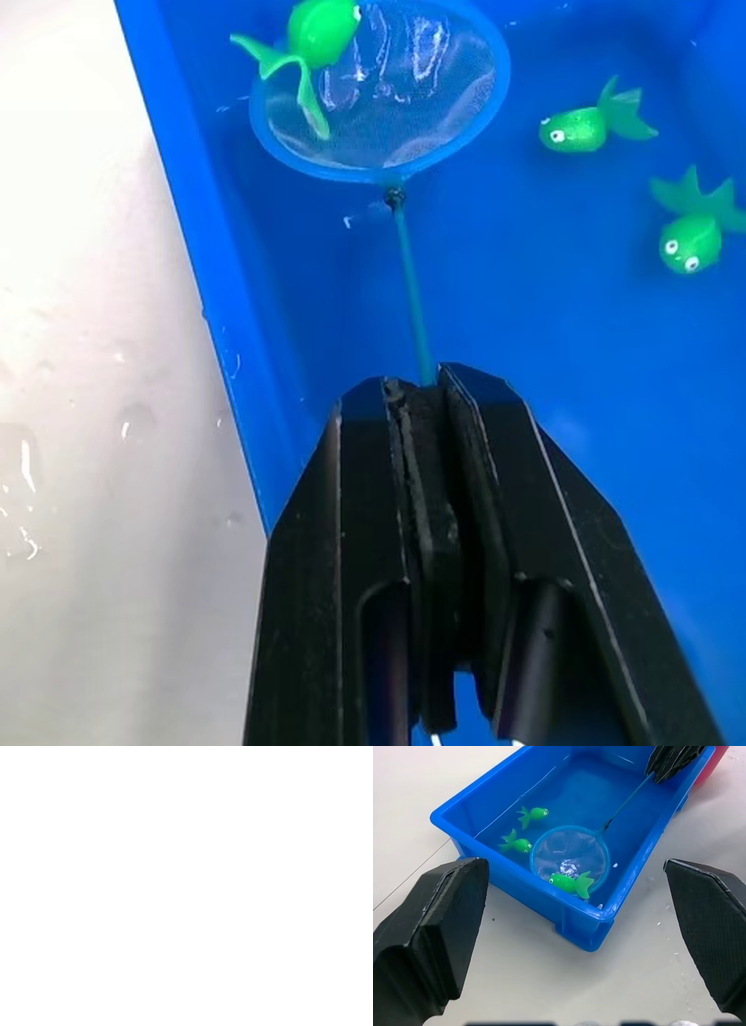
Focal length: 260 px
The range from the camera to pixel (560, 795) is 34.4 cm.
The range from the camera to pixel (531, 999) is 22.6 cm.
The range from the camera to pixel (726, 979) is 6.7 cm.
The range from the camera to pixel (483, 834) is 29.5 cm.
The range from the camera to pixel (687, 840) is 32.7 cm.
The range from the camera to pixel (624, 953) is 24.5 cm.
